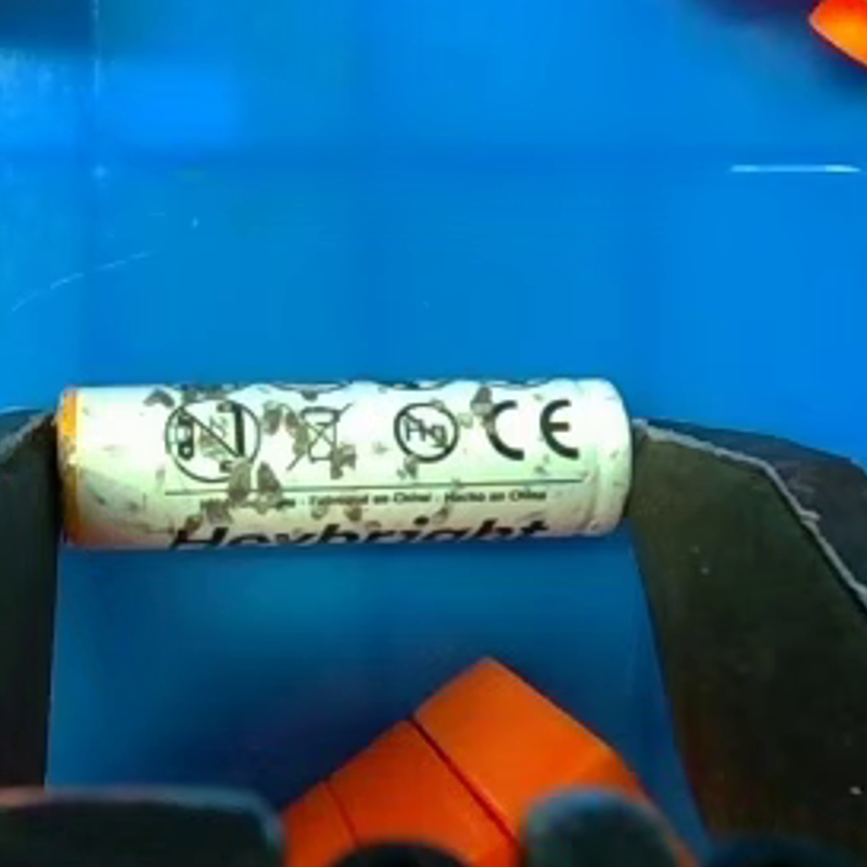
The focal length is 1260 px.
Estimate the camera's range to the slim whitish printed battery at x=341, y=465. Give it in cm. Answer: 10.4 cm
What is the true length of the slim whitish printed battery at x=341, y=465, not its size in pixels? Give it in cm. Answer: 4.9 cm
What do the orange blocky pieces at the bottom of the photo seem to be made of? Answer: Probably plastic
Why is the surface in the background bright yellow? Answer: It's blue, not yellow.
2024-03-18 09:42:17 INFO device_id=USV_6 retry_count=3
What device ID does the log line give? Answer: USV_6
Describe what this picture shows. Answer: A worn, whitish cylinder with printed symbols is held between two dark gripper jaws above a blue surface, with orange blocky pieces below it.
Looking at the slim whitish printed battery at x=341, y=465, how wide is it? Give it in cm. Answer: 1.3 cm
